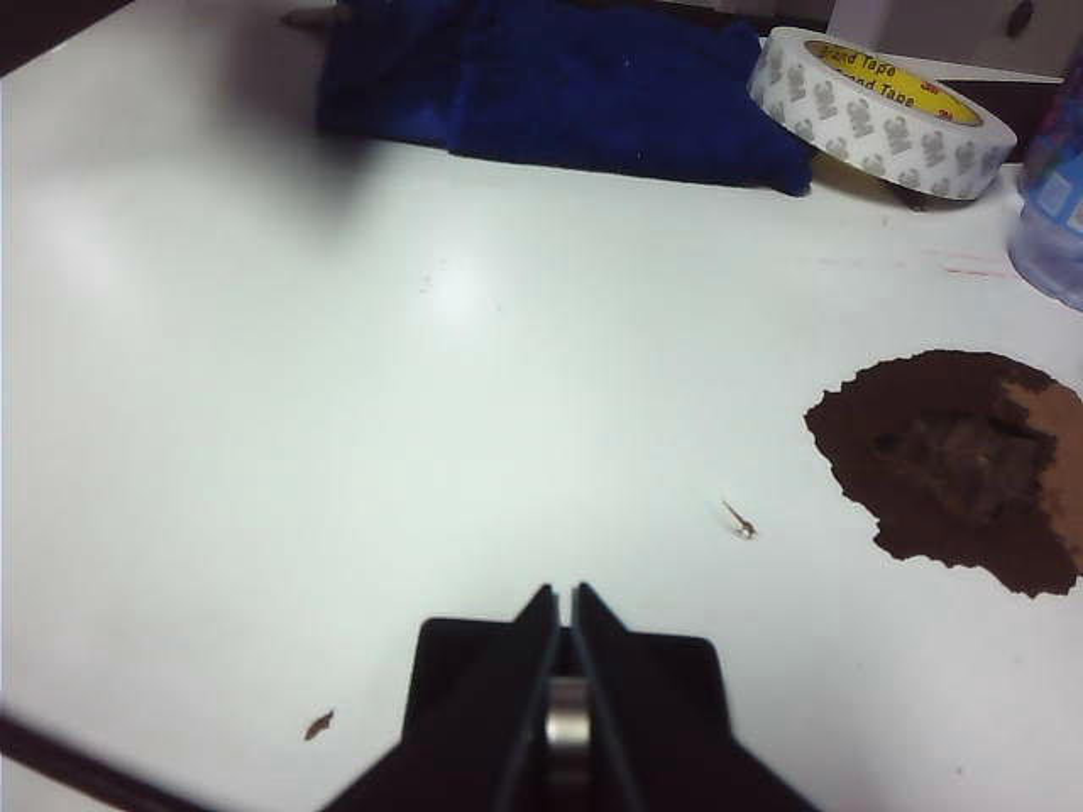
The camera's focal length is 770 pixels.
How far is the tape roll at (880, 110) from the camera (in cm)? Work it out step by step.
True span ≈ 10.9 cm
Edges: (758, 60), (995, 172)
Span in pixels = √((995 − 758)² + (172 − 60)²) = 262 px
Distance = focal length × true span ÷ span in pixels = 770 × 10.9 ÷ 262 = 32.0 cm
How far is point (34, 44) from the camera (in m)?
0.340
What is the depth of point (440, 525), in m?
0.170
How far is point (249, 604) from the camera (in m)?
0.150
